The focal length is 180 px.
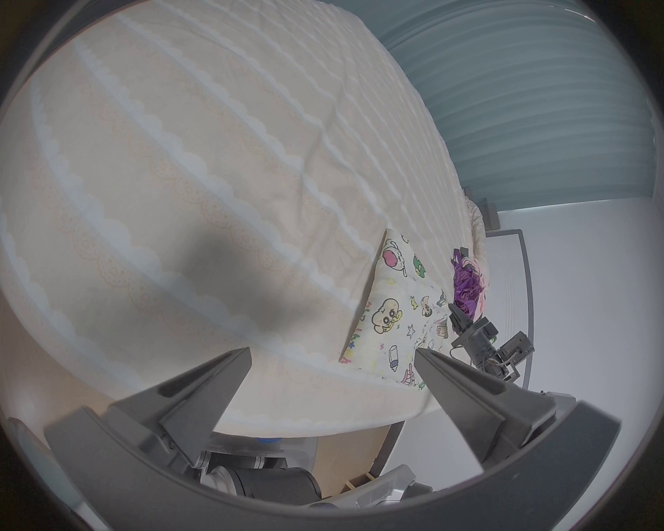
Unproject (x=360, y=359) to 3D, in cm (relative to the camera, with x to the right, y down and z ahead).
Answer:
(3.1, 10.1, 17.9)

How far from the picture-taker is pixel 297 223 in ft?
0.557

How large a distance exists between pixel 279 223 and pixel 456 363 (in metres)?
0.160

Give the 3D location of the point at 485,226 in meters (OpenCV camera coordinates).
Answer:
(1.472, -0.372, 1.374)

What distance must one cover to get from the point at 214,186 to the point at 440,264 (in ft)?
1.810

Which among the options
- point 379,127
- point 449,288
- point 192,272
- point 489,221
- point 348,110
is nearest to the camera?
point 192,272

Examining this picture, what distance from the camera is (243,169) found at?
135 millimetres

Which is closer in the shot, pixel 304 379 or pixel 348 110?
pixel 304 379

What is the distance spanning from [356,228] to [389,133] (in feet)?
0.950

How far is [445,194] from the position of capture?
2.096ft

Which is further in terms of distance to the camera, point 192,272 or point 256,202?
point 256,202

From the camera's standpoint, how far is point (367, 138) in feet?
0.883

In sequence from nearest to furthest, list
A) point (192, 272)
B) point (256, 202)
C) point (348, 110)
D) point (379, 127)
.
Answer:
point (192, 272), point (256, 202), point (348, 110), point (379, 127)

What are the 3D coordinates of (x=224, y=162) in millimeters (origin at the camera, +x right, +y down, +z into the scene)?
(-89, -85, 123)

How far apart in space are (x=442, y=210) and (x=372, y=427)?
663 mm

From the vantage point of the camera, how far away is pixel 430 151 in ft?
1.903

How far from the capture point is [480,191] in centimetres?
136.7

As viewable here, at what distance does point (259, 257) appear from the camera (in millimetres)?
141

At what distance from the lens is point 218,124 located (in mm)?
117

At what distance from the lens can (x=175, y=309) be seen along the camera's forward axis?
0.318 feet

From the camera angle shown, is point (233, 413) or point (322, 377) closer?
point (233, 413)

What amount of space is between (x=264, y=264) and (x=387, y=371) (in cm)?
18.8

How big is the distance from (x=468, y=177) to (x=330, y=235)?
174.9 centimetres
